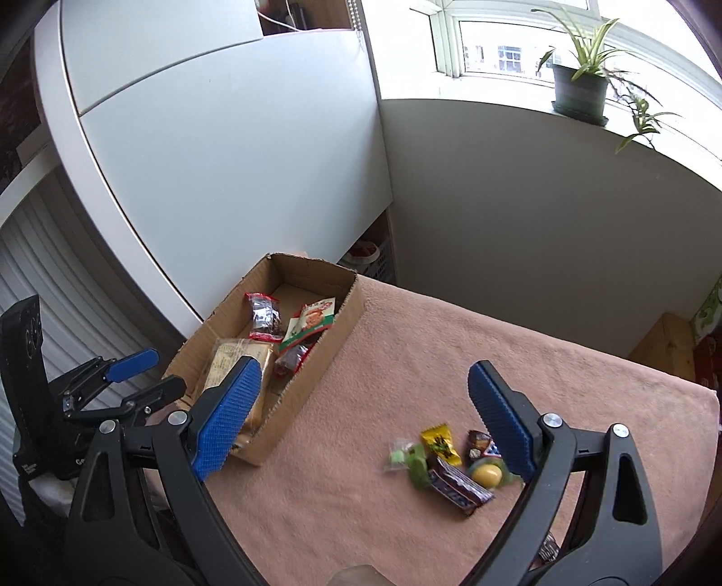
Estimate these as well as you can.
measured depth of pixel x=289, y=487 (m):
0.226
camera-to-pixel x=451, y=244 distance (m):
0.806
Euclidean pixel x=289, y=487–pixel x=531, y=206 (m):
0.730
farther from camera (pixel x=173, y=243 vs pixel x=568, y=301):
pixel x=568, y=301
pixel x=458, y=287 depth value (m):
0.906
depth of pixel x=531, y=206 (m):
0.579
Euclidean distance pixel x=451, y=244 to pixel x=458, y=287 (m):
0.175
